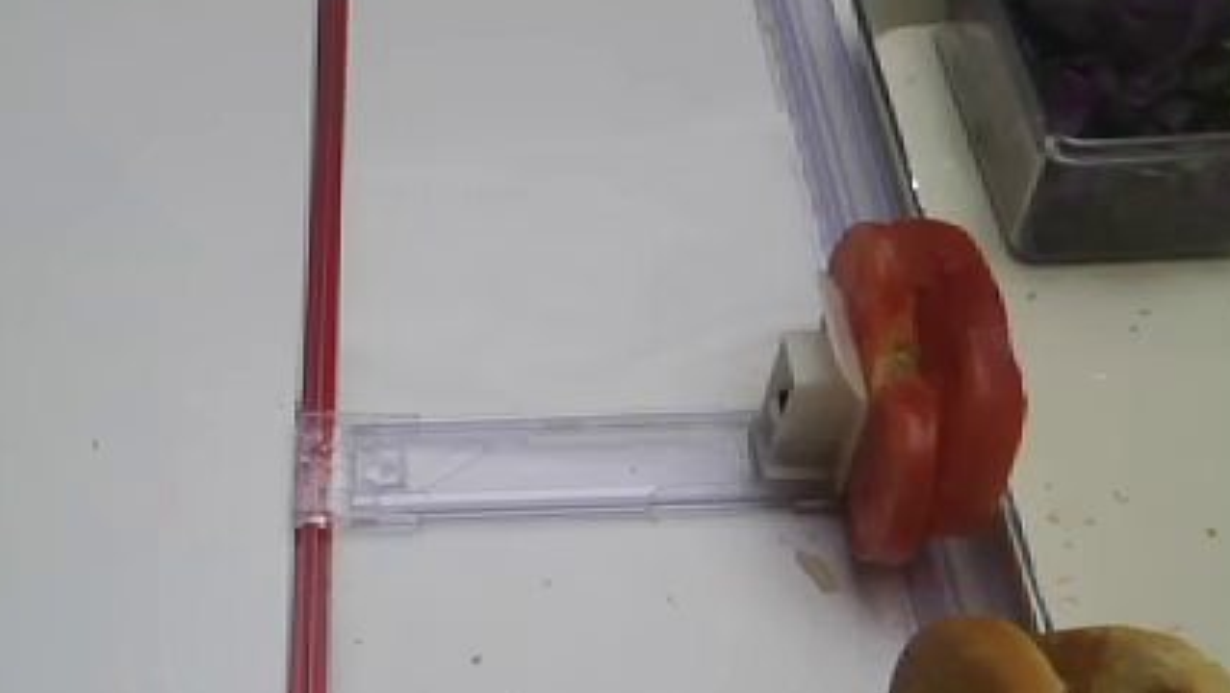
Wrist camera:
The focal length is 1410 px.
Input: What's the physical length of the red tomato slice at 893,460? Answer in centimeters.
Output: 4.5 centimetres
